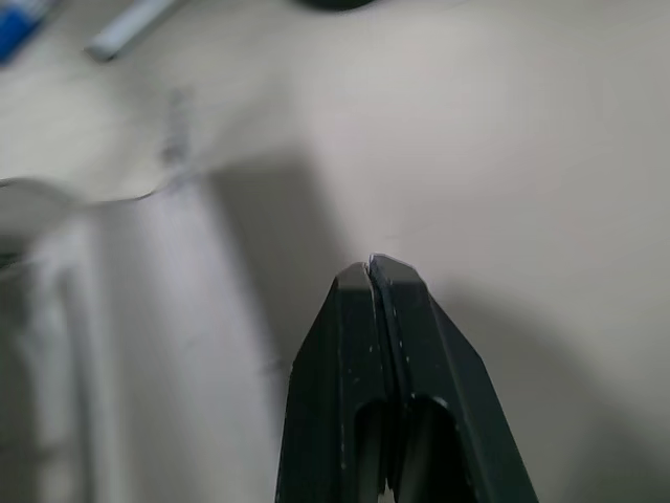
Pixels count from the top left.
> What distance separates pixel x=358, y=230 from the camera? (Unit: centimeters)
It's roughly 11.2 cm from the lens.
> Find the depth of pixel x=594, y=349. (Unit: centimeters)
Maybe 8.5 cm.
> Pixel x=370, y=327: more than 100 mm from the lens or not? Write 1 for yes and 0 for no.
0
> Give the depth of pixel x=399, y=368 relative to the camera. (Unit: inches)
Looks like 2.5 in.
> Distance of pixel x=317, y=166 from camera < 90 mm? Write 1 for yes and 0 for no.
0
